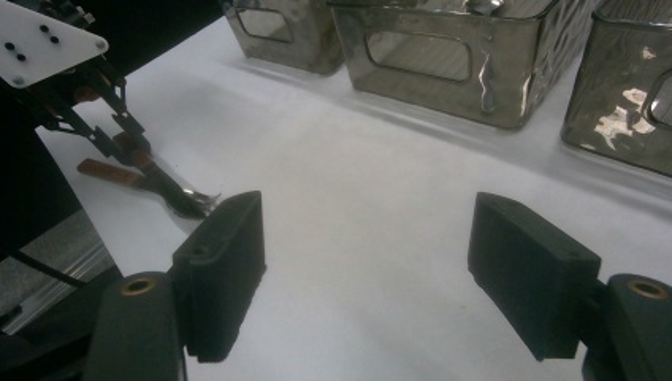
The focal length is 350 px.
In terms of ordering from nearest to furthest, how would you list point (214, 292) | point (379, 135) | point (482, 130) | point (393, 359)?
point (214, 292) → point (393, 359) → point (482, 130) → point (379, 135)

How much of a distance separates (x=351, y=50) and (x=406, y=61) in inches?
1.87

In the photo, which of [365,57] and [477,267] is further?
[365,57]

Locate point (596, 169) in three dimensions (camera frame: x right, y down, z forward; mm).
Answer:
(149, -12, 195)

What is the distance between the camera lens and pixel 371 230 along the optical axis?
0.209 meters

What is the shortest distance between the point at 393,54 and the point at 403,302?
177 mm

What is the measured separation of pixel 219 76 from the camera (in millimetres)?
399

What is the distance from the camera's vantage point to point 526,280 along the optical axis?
0.249 ft

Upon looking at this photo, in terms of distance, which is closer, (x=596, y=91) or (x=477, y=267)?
(x=477, y=267)

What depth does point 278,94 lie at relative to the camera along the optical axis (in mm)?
340

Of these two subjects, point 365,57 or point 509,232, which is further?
point 365,57

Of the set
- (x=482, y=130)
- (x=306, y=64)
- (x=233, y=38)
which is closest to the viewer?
(x=482, y=130)

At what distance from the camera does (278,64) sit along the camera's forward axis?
38.0 cm

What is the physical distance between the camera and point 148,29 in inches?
40.96

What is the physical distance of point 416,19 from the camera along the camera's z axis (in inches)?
8.43

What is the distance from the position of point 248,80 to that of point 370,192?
225 millimetres

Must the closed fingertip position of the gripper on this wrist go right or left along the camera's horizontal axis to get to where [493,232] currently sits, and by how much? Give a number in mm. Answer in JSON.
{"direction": "right", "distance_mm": 31}

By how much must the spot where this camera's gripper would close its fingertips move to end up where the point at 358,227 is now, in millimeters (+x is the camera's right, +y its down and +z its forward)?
(6, 16, 100)

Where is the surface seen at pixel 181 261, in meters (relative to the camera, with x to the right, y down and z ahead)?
(-0.030, 0.014, 0.066)

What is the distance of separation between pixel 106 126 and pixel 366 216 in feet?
1.127

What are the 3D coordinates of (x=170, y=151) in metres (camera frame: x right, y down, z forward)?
(-0.156, -0.037, 0.324)

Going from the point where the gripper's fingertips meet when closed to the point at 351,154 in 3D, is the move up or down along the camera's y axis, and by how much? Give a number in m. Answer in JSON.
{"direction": "up", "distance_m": 0.033}

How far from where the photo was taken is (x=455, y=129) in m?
0.245

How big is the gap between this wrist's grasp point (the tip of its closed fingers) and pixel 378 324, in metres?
0.085

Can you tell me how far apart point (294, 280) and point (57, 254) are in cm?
141.1

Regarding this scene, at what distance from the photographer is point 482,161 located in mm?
221

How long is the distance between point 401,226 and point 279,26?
0.236m
